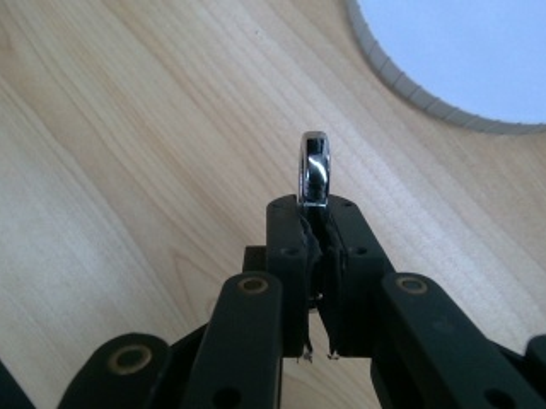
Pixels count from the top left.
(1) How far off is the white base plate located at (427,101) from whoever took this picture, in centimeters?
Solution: Depth: 18.2 cm.
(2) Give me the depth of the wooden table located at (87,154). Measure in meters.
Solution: It's 0.191 m away.
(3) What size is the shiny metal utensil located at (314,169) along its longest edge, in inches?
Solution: I'd put the shiny metal utensil located at (314,169) at 0.8 in.
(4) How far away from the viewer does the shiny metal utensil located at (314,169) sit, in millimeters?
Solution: 100 mm.
